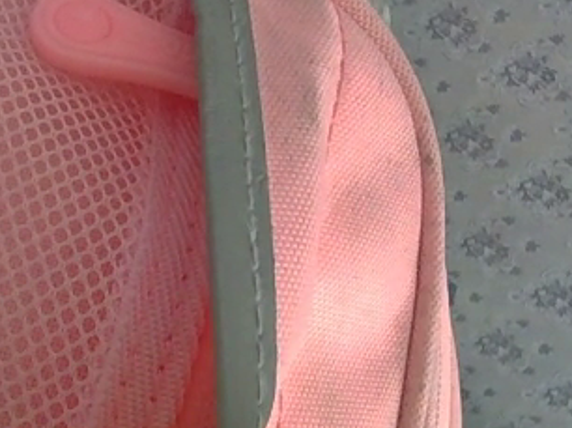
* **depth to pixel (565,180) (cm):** 73.5
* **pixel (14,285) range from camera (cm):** 10.6
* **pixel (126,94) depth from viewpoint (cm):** 11.8
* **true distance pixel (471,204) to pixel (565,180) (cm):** 9.5
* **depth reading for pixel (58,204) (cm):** 11.0
